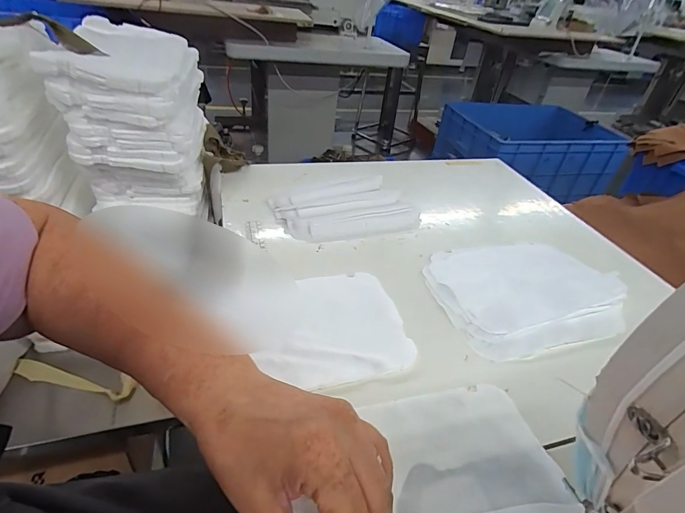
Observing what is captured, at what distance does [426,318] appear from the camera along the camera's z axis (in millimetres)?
392

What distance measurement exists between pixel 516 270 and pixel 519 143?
1581mm

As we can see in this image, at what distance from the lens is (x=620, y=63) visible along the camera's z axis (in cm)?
193.6

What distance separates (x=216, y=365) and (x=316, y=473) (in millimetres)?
90

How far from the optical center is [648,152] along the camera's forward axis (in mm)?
1160

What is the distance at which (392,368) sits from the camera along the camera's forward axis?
1.111ft

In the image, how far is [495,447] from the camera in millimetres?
293

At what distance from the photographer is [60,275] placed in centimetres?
26.8

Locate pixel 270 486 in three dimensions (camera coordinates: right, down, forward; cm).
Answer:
(-3.8, 12.0, 20.1)

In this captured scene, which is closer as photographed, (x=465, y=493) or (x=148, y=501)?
(x=465, y=493)

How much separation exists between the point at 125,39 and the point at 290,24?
98.1 cm

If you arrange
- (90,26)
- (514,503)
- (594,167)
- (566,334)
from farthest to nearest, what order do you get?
(594,167)
(90,26)
(566,334)
(514,503)

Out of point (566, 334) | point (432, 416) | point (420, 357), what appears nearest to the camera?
point (432, 416)

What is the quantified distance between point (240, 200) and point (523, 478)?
441 mm

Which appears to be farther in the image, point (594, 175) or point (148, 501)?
point (594, 175)

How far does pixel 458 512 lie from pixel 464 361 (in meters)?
0.129

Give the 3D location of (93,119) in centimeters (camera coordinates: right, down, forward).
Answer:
(-26.5, -14.6, 41.1)

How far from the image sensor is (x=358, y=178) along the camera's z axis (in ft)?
1.951

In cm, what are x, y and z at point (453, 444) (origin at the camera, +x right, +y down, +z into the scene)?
(8.4, 14.3, 29.3)

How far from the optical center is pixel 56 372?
22.77 inches

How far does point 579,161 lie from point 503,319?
73.54 inches

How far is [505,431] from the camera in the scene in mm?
303

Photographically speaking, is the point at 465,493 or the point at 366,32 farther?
the point at 366,32
